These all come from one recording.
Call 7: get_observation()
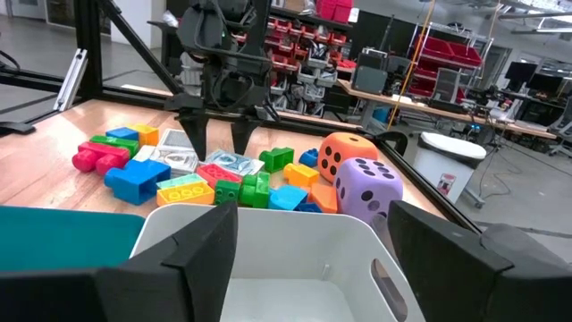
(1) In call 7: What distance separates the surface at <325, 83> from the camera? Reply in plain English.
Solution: As far as I can tell, the surface at <325, 83> is 2.26 m from the camera.
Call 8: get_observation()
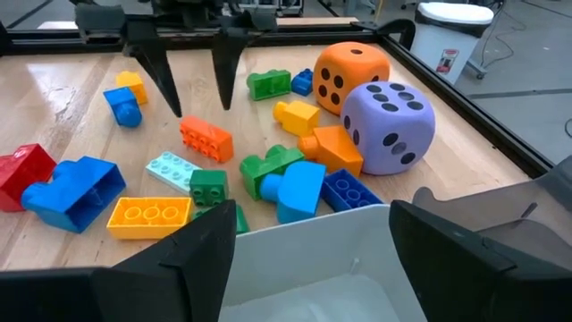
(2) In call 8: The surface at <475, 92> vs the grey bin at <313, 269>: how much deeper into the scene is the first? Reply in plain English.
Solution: Measured from the camera, the surface at <475, 92> sits behind the grey bin at <313, 269> by 2.08 m.
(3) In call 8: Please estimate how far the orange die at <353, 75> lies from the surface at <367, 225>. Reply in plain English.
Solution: Between the orange die at <353, 75> and the surface at <367, 225>, the distance is 0.23 m.
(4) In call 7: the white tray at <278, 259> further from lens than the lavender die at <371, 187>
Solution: no
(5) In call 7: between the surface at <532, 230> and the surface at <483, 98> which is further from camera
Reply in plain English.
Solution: Out of the surface at <532, 230> and the surface at <483, 98>, the one further from the camera is the surface at <483, 98>.
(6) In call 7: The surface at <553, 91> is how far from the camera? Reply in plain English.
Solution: The camera sees the surface at <553, 91> at a depth of 4.07 m.
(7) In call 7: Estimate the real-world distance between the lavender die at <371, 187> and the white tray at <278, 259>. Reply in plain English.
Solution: The white tray at <278, 259> lies at a distance from the lavender die at <371, 187> of about 0.17 m.
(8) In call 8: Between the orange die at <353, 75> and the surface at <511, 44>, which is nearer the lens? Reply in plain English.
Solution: Of the surface at <511, 44> and the orange die at <353, 75>, the lower depth value goes to the orange die at <353, 75>.
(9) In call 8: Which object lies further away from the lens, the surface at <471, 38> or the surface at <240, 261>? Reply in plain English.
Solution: Between the surface at <471, 38> and the surface at <240, 261>, the greater distance from the camera belongs to the surface at <471, 38>.
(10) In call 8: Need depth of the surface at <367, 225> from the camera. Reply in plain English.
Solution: The camera sees the surface at <367, 225> at a depth of 0.20 m.
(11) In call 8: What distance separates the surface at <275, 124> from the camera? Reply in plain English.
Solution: The picture puts the surface at <275, 124> at a depth of 0.39 m.
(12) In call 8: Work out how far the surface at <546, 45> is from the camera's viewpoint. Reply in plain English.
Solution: The estimated depth of the surface at <546, 45> from the camera is 3.19 m.
